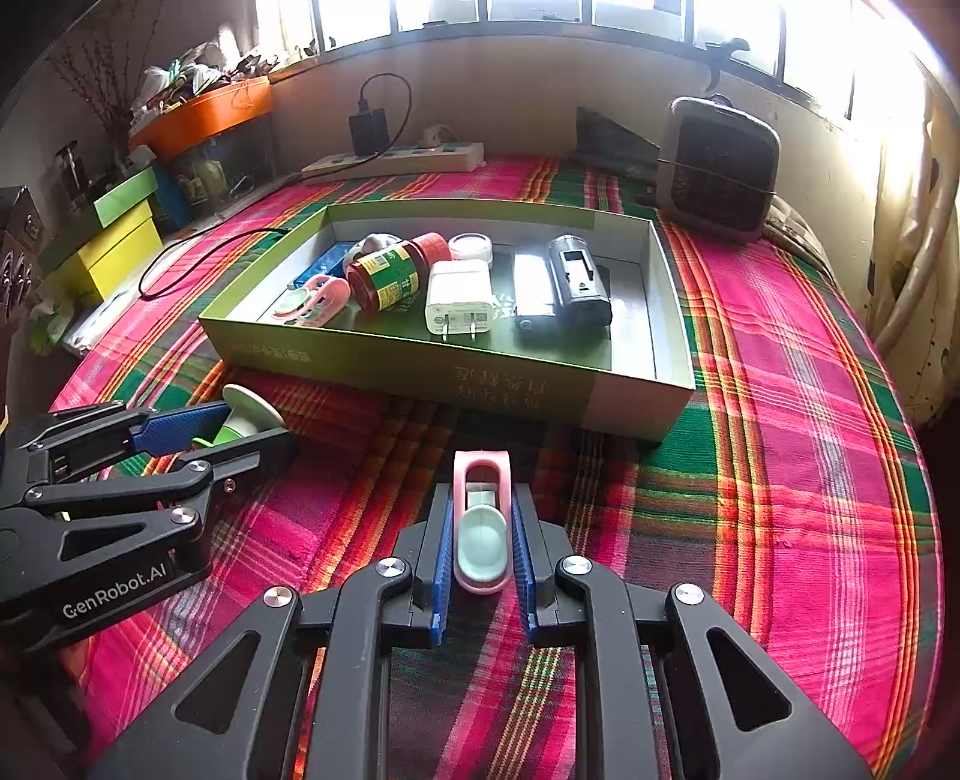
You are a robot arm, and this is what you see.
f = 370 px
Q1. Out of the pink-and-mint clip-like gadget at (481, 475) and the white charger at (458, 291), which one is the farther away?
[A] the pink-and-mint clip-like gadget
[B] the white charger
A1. B

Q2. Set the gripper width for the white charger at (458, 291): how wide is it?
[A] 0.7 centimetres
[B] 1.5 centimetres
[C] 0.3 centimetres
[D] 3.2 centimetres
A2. D

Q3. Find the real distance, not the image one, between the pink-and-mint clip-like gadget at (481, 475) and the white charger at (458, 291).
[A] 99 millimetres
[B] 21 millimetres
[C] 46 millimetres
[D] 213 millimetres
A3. A

